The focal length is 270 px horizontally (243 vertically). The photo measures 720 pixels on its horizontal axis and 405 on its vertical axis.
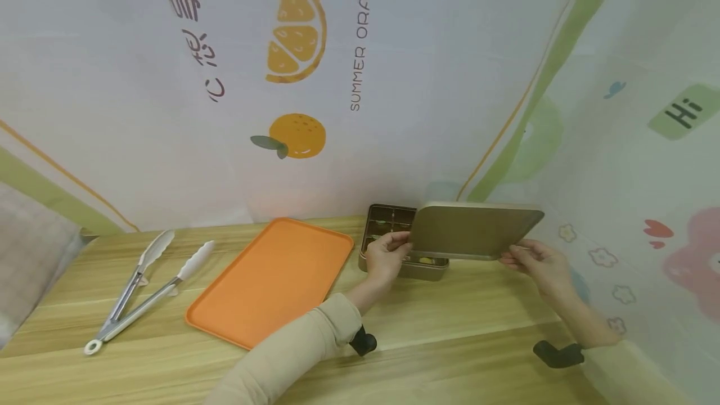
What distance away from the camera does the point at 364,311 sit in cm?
37.3

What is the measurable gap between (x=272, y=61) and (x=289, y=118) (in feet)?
0.312

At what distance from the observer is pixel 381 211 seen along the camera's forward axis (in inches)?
25.54

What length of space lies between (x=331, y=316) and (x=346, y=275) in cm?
20.2

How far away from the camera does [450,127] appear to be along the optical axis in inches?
23.00

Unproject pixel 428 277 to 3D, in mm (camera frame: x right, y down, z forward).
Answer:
(133, 175, 563)

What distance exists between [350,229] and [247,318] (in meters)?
0.294

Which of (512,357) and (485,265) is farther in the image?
(485,265)

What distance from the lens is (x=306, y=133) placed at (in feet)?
1.520

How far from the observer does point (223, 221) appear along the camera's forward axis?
619 mm

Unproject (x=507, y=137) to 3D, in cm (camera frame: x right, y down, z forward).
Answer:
(29.6, -15.1, 55.3)

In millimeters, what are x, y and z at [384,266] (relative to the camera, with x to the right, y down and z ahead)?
(30, 111, 414)

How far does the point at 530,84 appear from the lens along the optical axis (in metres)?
0.466

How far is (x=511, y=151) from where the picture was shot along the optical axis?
590mm

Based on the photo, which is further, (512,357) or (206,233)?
(206,233)

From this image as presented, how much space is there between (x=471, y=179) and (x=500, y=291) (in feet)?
0.935

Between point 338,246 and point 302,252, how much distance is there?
81 mm

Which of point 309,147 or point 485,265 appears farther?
point 485,265

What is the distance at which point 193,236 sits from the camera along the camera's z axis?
23.84 inches

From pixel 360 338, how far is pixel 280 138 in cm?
37.6

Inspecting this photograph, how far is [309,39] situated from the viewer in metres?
0.353
